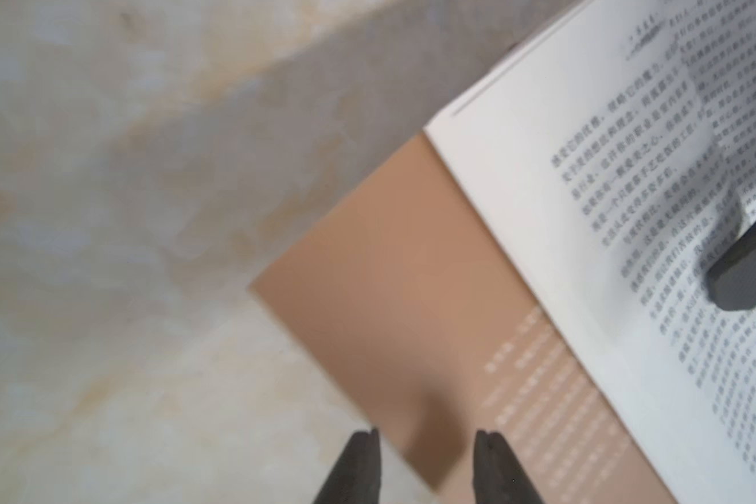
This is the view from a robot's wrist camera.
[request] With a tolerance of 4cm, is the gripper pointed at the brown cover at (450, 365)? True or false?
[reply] True.
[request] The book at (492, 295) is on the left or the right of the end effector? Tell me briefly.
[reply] The book at (492, 295) lies to the gripper's right.
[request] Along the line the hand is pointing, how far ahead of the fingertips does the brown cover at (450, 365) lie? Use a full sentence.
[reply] Counting only the direction the gripper points, the brown cover at (450, 365) is ahead of the jaw tips by 0.7cm.
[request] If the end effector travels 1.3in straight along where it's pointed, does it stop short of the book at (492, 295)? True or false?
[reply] False.
